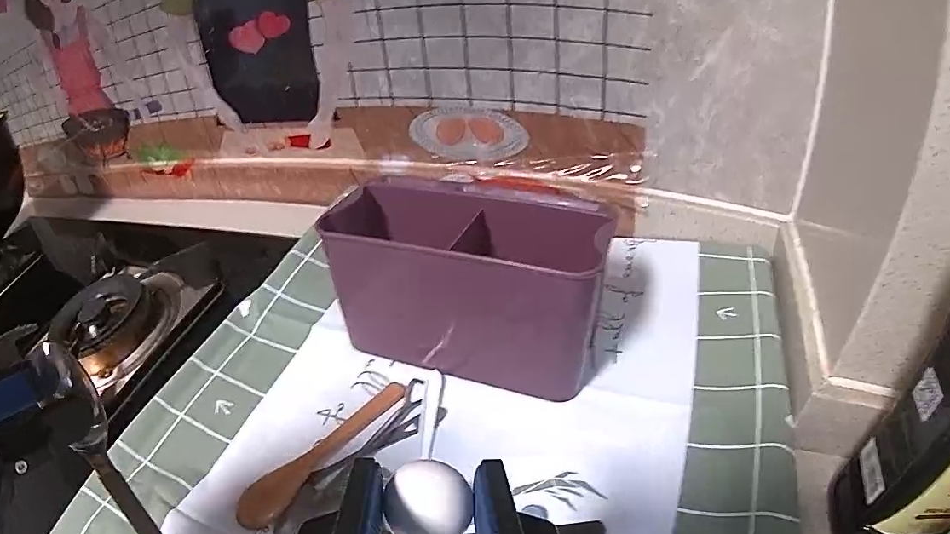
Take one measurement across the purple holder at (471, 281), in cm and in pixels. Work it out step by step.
Real span ≈ 13.4 cm
Edges: (439, 368), (473, 184)
Span in pixels = √((473 - 439)² + (368 - 184)²) = 187 px
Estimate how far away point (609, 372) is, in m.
0.363
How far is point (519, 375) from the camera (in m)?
0.349
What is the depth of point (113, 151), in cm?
69.1
